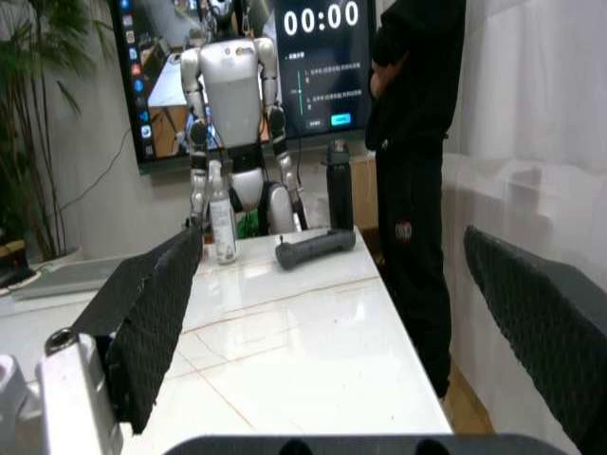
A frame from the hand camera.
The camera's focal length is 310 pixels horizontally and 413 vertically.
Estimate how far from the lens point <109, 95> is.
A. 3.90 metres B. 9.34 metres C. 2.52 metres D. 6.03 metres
C
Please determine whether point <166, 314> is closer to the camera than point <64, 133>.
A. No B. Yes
B
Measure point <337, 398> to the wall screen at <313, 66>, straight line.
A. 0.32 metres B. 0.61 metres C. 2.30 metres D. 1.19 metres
C
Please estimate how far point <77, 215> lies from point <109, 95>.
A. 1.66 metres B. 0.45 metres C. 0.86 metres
C
